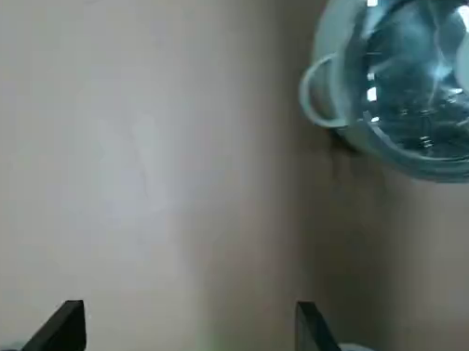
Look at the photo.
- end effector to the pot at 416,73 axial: 22 cm
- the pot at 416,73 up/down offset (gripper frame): 14 cm up
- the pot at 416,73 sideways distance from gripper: 21 cm right
